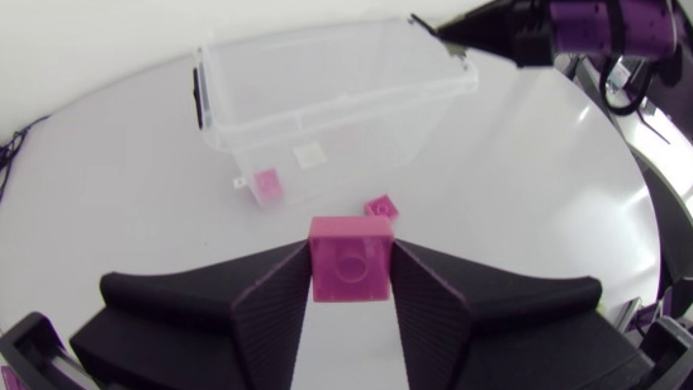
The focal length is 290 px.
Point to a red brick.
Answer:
(351, 257)

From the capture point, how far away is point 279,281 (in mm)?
70

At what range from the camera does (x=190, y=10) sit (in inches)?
17.04

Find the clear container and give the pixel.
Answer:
(336, 84)

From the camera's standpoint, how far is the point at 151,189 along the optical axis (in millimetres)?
347

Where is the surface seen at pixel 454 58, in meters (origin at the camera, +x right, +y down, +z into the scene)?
(0.127, -0.157, 0.292)

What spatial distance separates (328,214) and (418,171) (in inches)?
5.91

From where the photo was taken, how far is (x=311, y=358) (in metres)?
0.273

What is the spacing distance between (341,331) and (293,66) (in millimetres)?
333

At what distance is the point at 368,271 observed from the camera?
0.104m

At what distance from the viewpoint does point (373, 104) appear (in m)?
0.229

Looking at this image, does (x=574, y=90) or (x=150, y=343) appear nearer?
(x=150, y=343)

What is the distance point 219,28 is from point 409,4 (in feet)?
1.664

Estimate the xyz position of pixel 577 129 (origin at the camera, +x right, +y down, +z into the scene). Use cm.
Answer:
(58.6, -15.1, 54.2)

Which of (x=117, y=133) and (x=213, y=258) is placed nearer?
(x=213, y=258)

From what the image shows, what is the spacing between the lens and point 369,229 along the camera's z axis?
0.104 meters

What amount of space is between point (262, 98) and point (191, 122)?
0.151m

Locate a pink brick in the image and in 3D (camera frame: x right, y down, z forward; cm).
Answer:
[265, 185], at (-8.7, -0.9, 30.0)

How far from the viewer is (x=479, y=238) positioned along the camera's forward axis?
0.367 meters

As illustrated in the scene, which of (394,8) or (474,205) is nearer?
(474,205)
